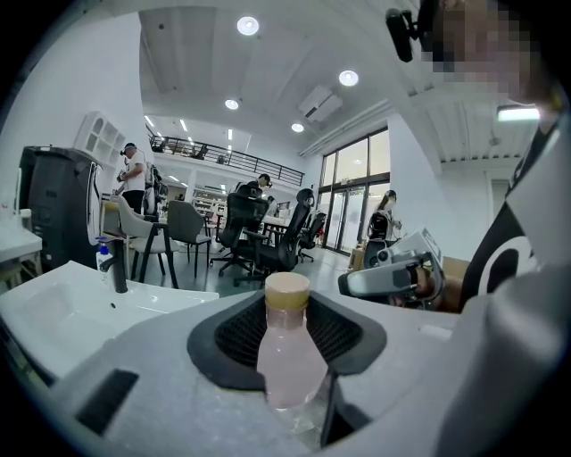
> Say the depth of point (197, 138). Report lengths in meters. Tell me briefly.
Point (197, 138) appears at a camera distance of 5.762 m.
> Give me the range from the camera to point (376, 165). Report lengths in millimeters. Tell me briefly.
Seen from the camera, point (376, 165) lies at a depth of 3761 mm.
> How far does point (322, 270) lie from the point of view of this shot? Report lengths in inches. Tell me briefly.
The distance from the camera to point (322, 270) is 100.7 in.
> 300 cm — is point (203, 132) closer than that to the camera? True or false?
false
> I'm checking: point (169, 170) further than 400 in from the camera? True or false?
false
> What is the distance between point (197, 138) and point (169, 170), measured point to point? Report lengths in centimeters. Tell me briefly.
A straight line from point (197, 138) to point (169, 170) would be 251.6 cm long.
